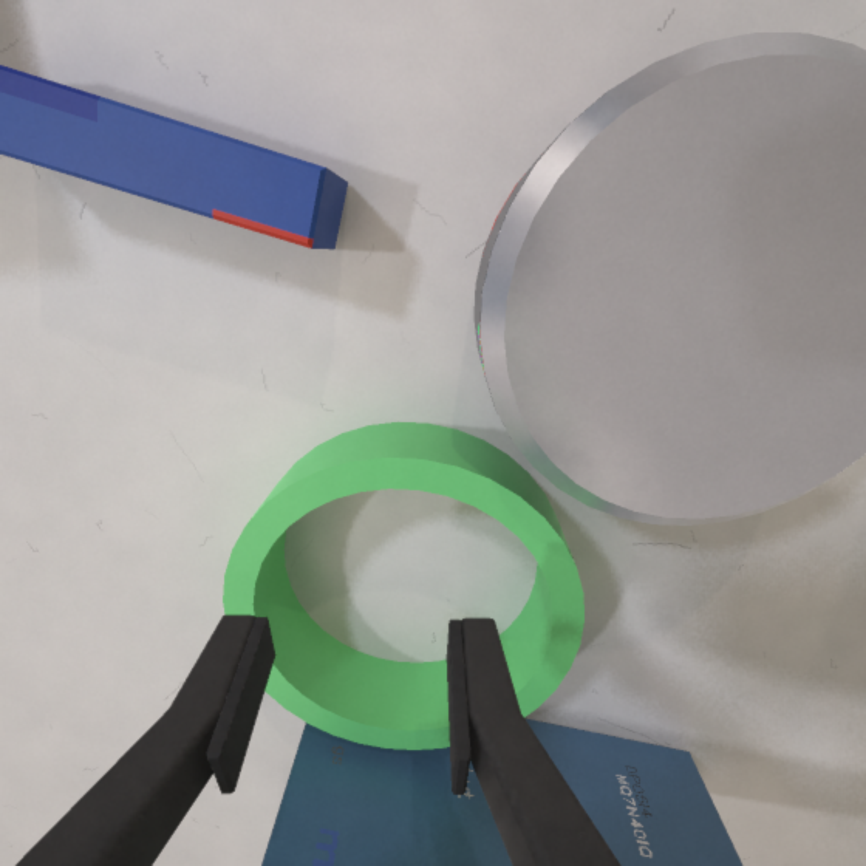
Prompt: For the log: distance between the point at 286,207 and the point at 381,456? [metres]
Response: Around 0.053 metres

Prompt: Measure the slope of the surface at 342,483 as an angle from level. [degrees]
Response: Around 0°

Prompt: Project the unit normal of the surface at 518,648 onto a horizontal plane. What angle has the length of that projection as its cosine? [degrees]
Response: Around 0°

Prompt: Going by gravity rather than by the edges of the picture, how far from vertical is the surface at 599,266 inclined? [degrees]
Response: Around 90°

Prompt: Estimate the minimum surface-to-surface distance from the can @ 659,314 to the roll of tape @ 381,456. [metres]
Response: Around 0.009 metres

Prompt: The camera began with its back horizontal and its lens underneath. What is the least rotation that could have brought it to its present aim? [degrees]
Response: Around 21°

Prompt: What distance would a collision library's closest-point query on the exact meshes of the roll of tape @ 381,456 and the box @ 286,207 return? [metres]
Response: Around 0.045 metres

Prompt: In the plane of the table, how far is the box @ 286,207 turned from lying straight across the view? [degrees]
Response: Around 16°

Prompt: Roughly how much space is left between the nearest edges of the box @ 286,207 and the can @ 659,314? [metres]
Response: Around 0.033 metres

